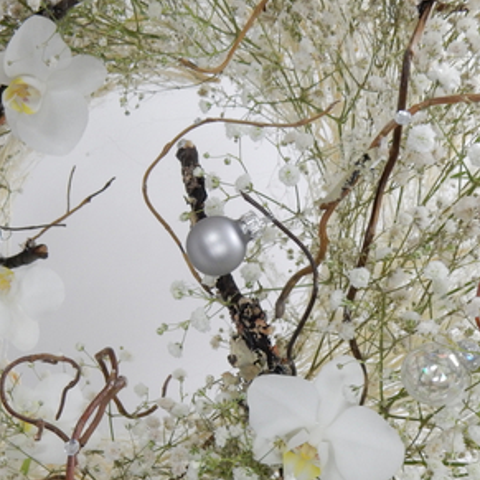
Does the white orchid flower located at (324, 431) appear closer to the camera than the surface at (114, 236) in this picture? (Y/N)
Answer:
Y
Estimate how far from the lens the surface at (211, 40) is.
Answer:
Depth: 0.626 metres.
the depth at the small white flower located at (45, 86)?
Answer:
Roughly 0.590 metres.
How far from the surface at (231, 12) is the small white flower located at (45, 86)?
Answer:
I get 0.104 metres.
